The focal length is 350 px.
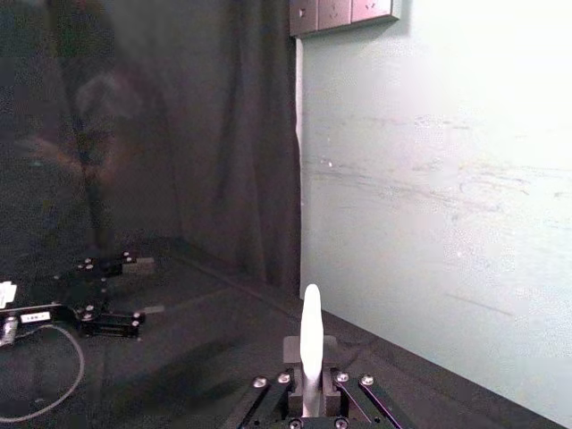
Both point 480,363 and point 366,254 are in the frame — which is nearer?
point 480,363

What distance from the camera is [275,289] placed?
60.3 cm

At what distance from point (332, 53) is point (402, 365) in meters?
0.671

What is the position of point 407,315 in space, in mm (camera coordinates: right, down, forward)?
(276, 226, 789)

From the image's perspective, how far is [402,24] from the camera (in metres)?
0.678

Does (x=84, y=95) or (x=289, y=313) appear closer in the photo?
(x=289, y=313)

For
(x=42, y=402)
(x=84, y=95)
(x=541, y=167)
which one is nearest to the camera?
(x=42, y=402)

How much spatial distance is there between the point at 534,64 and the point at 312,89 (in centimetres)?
45.8

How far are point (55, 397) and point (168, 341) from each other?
0.431ft

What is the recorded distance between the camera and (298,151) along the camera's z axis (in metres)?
0.900

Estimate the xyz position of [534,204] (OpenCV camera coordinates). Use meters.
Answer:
(0.416, -0.019, 0.582)

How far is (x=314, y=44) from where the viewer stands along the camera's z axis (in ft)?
2.729

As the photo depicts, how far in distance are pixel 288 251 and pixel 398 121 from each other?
43.3 centimetres

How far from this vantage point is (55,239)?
28.95 inches

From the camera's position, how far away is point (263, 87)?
84.9 cm

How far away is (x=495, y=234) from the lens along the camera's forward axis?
631 millimetres

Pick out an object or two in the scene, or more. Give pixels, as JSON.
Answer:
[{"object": "spoon", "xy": [311, 335]}]

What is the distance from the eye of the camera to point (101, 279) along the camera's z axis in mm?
370
